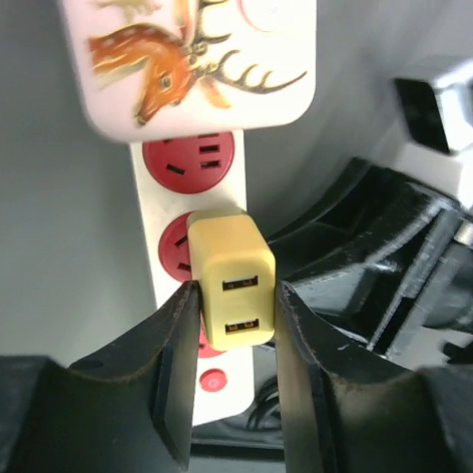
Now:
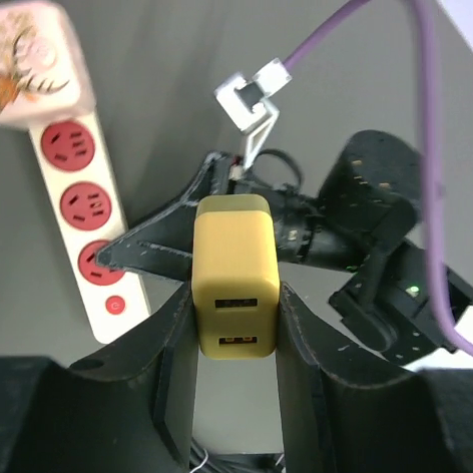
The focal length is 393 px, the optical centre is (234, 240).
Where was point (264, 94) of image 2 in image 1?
moved
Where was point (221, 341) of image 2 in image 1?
moved
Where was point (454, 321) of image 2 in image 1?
out of view
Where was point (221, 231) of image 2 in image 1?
moved
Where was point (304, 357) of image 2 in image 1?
on the gripper
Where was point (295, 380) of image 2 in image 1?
on the gripper
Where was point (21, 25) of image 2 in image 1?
out of view
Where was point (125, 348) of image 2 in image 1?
on the gripper
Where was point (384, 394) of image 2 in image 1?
on the gripper
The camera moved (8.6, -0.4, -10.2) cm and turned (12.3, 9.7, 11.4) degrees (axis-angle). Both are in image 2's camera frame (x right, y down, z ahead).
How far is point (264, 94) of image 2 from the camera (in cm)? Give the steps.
Match in image 1: it moved, so can't triangulate
Depth by eye ≈ 27.8 cm
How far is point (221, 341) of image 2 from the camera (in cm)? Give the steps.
Match in image 1: it moved, so can't triangulate
Depth by eye ≈ 13.4 cm
